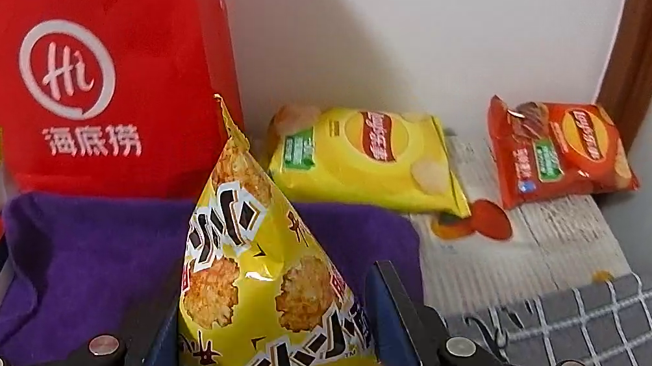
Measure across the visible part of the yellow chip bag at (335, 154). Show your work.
True span ≈ 16.6 cm
Opposite edges: (269, 148), (451, 166)
Apparent span = sqrt((451 - 269)^2 + (166 - 148)^2) = 183 px
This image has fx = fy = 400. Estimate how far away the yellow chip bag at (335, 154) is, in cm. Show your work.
Depth = focal length * true span / apparent span = 400 * 16.6 / 183 = 36.3 cm
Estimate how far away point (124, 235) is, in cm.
32.5
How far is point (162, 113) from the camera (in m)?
0.278
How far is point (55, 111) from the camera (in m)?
0.281
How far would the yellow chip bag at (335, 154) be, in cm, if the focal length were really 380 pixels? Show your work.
Depth = focal length * true span / apparent span = 380 * 16.6 / 183 = 34.5 cm
